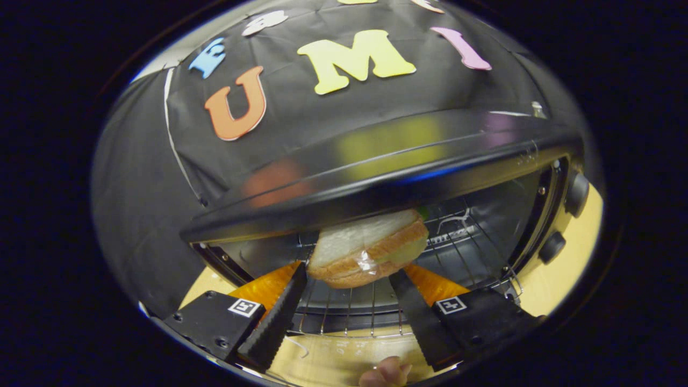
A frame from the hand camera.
Query: Which is closest to the camera between the spot at (484,198) and the spot at (433,254)? Format: JSON
Result: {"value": "spot at (484,198)"}
Query: If I'm looking through this camera, how far away is the spot at (256,213)? [metres] A rough figure will do. Format: JSON
Result: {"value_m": 0.07}
Query: How much is the distance from the black toaster oven near (376,177) to the spot at (292,127)? [metres] A rough figure will do. Format: JSON
Result: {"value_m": 0.59}
Query: Tell me the distance from the viewpoint to the black toaster oven near (376,177). [metres] A rough figure will do. Format: JSON
Result: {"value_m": 0.05}
Query: Which of these two is further from the camera: the spot at (253,150), the spot at (267,289)? Format: JSON
Result: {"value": "spot at (253,150)"}
Query: Checking: how far is the spot at (224,149) from my camera right now? [metres] A rough figure will do. Format: JSON
Result: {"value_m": 0.57}
Query: Need depth of the spot at (292,127) from the camera. [metres] A rough figure will do. Format: JSON
Result: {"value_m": 0.54}
